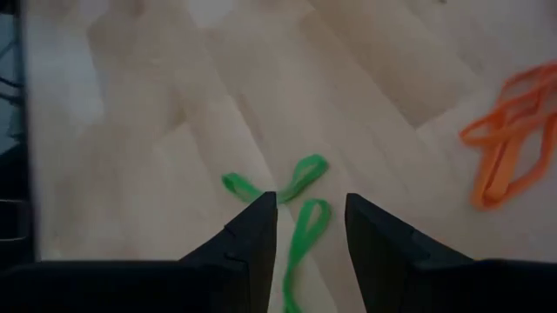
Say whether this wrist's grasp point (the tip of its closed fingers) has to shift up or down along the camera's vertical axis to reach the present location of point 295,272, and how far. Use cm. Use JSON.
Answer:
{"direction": "down", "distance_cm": 5.0}

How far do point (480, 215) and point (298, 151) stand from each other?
10.3 cm

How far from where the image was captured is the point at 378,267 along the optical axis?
7.4 cm

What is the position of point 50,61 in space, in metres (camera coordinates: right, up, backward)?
(-0.295, 0.122, -0.359)

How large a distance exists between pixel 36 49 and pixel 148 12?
214 mm

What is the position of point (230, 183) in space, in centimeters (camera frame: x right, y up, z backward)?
(-3.6, -1.9, -19.8)

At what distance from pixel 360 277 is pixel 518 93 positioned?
0.13 meters

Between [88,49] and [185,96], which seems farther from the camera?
[88,49]

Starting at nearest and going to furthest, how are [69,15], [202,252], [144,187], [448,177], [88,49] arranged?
[202,252]
[448,177]
[144,187]
[88,49]
[69,15]

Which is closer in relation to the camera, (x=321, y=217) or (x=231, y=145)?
(x=321, y=217)

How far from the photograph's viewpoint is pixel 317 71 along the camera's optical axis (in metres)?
0.19

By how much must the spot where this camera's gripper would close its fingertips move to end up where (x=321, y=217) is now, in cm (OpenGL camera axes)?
(1.3, -1.8, -5.9)

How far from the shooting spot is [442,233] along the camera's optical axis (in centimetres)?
14.1

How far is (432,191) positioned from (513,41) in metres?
0.09

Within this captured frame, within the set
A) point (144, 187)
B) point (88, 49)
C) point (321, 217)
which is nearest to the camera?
point (321, 217)

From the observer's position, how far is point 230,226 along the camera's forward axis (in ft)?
0.25

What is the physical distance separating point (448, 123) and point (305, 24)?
4.75 inches

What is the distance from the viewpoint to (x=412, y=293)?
0.191 ft

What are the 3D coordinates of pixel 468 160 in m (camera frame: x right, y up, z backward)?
(0.096, -0.002, -0.144)

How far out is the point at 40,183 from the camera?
0.30 metres

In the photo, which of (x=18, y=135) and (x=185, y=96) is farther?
(x=18, y=135)

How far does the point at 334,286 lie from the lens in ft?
0.51

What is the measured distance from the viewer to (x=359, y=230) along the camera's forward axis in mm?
86

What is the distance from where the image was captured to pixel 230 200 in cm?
19.6

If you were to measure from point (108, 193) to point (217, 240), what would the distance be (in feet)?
0.76

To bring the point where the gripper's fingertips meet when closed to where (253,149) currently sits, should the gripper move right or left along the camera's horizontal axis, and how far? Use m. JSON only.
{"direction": "left", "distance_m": 0.030}

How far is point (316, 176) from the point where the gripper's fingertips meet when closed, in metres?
0.07
